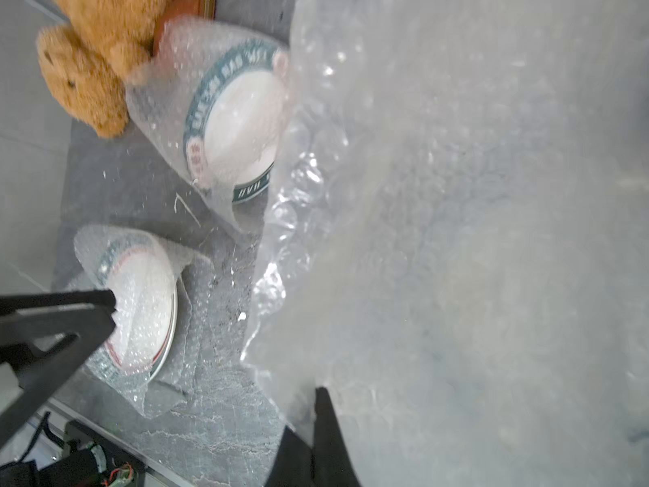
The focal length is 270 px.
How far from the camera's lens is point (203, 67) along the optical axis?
336mm

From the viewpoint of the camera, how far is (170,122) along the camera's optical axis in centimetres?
34.0

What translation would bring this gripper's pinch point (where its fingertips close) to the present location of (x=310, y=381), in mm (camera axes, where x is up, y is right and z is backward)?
(-46, -9, -110)

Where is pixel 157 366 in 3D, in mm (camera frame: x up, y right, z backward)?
(-144, -211, -339)

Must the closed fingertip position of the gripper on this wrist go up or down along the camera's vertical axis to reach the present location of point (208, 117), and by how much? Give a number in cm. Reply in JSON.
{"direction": "up", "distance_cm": 19.7}

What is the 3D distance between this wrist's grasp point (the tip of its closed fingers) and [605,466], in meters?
0.207

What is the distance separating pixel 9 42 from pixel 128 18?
382mm

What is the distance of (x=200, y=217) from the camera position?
1.158 ft

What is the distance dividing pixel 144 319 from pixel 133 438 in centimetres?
16.6

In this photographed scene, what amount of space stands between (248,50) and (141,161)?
24.2 centimetres

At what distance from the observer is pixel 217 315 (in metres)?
0.324

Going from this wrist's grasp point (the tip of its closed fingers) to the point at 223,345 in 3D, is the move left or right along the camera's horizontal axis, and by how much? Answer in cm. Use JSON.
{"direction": "left", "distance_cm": 11.8}

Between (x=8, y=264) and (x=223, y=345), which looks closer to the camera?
(x=223, y=345)

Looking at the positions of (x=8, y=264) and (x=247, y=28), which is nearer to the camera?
(x=247, y=28)

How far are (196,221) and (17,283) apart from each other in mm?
487

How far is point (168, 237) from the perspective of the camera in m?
0.376

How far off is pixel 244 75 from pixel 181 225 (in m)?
0.195

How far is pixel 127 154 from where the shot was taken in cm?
43.8

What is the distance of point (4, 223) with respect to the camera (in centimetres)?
51.0

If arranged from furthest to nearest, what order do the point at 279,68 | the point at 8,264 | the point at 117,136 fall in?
the point at 8,264 → the point at 117,136 → the point at 279,68

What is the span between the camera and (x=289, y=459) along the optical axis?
0.206ft

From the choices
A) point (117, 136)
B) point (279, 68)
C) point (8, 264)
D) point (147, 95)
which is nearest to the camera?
point (279, 68)

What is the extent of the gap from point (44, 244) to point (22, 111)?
250mm

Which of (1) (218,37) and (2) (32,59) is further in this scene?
(2) (32,59)

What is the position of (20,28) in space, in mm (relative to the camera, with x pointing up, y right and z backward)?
(399, -604, -527)

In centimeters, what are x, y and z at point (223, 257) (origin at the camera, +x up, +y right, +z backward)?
(-1.5, -12.3, -32.9)

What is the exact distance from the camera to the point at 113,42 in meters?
0.373
